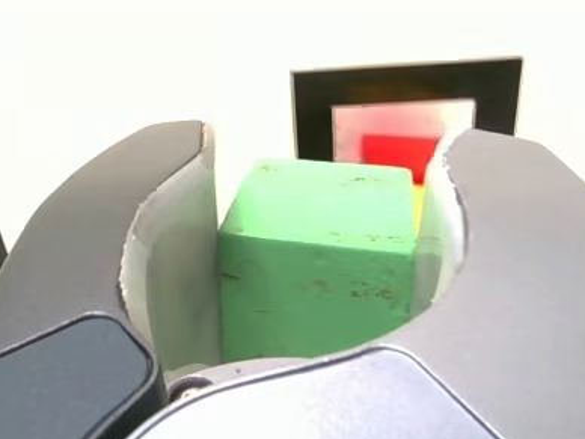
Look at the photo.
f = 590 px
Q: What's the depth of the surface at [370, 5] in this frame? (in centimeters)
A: 25
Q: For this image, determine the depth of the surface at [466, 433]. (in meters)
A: 0.06
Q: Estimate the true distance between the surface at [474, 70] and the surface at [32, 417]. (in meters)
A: 0.24
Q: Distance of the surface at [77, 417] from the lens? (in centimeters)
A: 6
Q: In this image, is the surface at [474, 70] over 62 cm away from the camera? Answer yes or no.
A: No.
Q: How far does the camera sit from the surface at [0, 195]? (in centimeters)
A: 30
